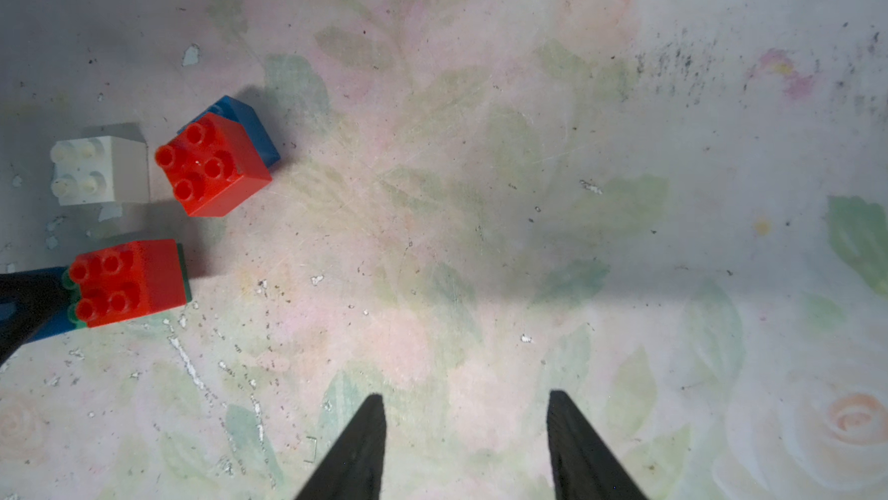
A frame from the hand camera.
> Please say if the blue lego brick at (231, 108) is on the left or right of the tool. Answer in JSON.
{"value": "left"}
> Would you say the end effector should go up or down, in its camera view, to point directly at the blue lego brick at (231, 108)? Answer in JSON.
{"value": "up"}
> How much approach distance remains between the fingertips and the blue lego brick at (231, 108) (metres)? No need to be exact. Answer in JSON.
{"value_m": 0.11}
